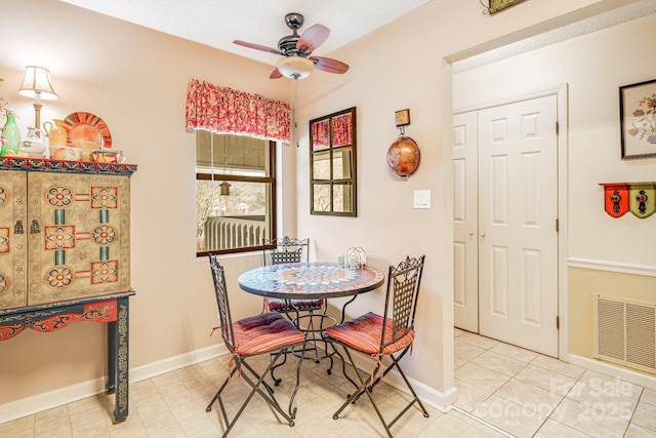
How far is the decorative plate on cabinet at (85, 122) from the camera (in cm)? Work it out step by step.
Edges: (65, 129), (109, 129)
Actual size ≈ 30.0 cm
Size in pixels = 109 − 65 = 44 px
Focal length ≈ 340 px
Depth = focal length × actual size ÷ size in pixels = 340 × 30.0 ÷ 44 = 231.8 cm
